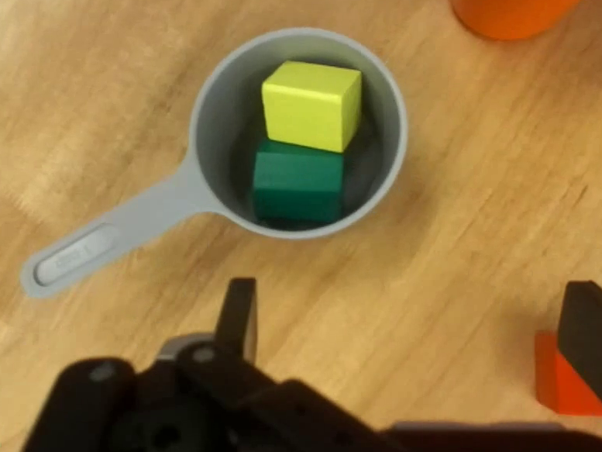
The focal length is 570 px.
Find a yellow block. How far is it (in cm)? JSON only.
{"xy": [311, 93], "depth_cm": 22.3}
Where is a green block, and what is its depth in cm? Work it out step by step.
Pixel: (297, 170)
Edge pixels: (253, 179), (341, 183)
Span in pixels = √((341 - 253)² + (183 - 179)²) = 88 px
Actual span ≈ 3.7 cm
Distance = focal length · actual span / span in pixels = 570 · 3.7 / 88 = 24.0 cm
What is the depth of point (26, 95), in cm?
30.3
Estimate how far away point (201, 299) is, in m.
0.280
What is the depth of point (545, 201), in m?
0.268
